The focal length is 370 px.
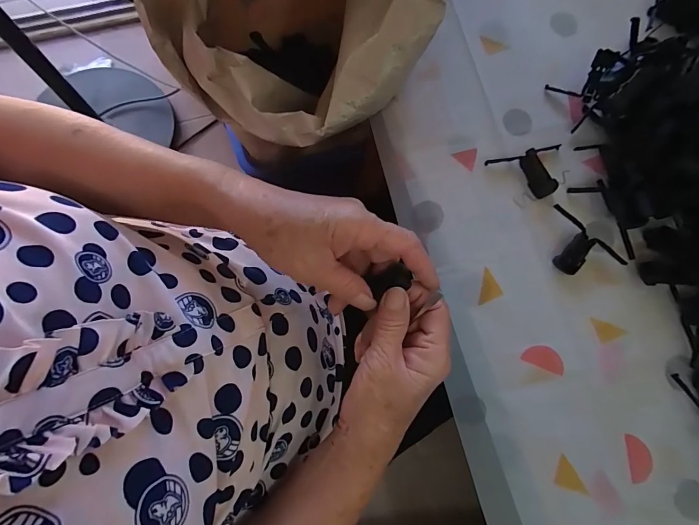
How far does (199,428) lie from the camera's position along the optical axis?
23.1cm

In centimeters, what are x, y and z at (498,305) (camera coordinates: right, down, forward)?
(14.0, 4.1, 34.7)

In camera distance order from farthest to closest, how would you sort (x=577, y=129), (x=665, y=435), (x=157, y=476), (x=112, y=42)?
(x=112, y=42), (x=577, y=129), (x=665, y=435), (x=157, y=476)

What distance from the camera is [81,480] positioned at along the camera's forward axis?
17.5cm

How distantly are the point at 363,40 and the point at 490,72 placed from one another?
0.151 m

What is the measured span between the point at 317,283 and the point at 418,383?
0.316ft

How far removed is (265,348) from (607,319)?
1.031 ft

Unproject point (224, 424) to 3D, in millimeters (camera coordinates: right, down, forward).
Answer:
(-83, 108, 246)

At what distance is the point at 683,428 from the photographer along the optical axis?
1.089 feet

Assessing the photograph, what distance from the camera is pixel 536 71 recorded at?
0.404m

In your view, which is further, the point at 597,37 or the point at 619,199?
the point at 597,37

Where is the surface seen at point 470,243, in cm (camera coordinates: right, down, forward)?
(11.7, -1.8, 35.8)

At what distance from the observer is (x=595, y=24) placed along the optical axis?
1.355ft

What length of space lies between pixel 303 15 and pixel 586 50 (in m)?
0.496

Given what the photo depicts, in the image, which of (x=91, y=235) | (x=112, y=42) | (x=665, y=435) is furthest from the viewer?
(x=112, y=42)

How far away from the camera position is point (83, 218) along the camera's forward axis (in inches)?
8.98

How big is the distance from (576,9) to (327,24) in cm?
44.9

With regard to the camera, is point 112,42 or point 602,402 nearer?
point 602,402

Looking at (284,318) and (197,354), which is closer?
(197,354)

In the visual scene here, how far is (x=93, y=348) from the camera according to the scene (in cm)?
19.3

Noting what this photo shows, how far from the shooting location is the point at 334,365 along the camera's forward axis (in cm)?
37.5

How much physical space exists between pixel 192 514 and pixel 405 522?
772 millimetres

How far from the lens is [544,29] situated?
0.417 meters
